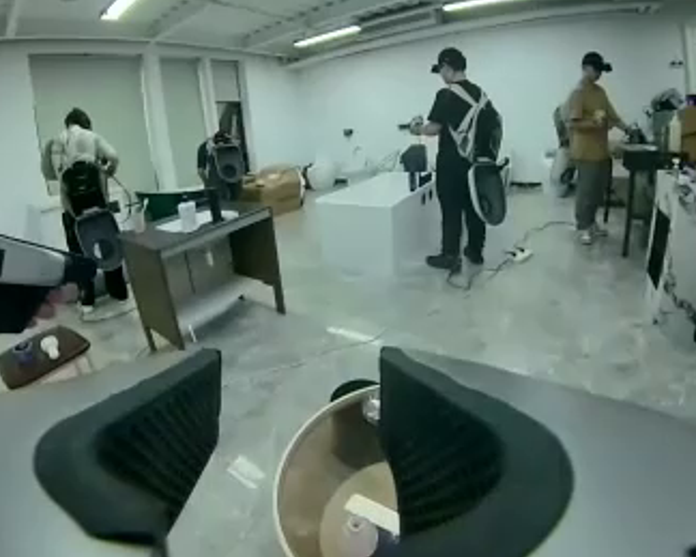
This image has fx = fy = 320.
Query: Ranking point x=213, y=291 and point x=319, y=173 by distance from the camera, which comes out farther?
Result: I think point x=319, y=173.
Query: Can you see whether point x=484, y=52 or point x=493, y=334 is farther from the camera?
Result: Probably point x=484, y=52.
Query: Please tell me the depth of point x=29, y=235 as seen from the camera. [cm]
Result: I'd estimate 268 cm.
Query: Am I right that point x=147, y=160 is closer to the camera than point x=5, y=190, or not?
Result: Nope.
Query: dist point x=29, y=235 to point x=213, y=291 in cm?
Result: Somewhere around 280 cm.
